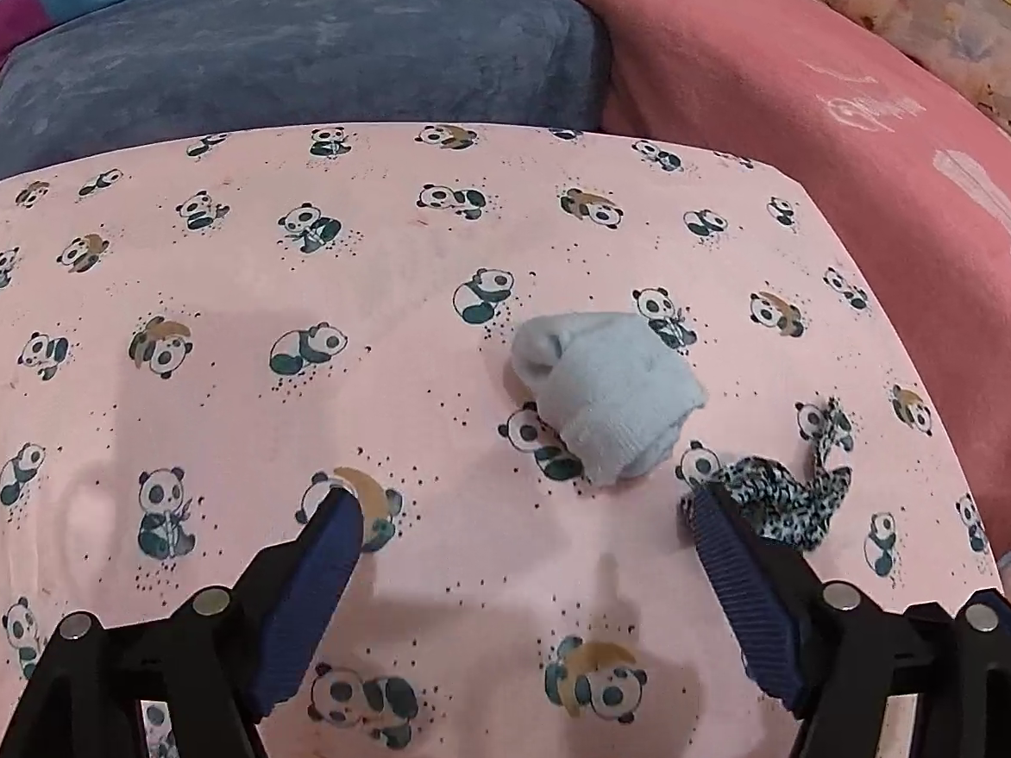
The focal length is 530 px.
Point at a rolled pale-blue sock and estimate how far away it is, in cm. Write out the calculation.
Location: (606, 404)
Endpoints: (556, 313), (666, 459)
Apparent size = sqrt((666 - 556)**2 + (459 - 313)**2) = 183 px
Physical size ~ 6.2 cm
Depth = focal length * physical size / apparent size = 530 * 6.2 / 183 = 18.0 cm
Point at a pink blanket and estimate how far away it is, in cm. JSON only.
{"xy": [904, 192], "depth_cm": 34.0}
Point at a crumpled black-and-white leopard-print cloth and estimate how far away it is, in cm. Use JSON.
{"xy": [783, 490], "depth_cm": 17.7}
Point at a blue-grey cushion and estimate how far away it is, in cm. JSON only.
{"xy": [293, 54], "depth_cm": 37.7}
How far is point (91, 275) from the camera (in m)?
0.203
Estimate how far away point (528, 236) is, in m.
0.258
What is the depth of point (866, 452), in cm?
22.0
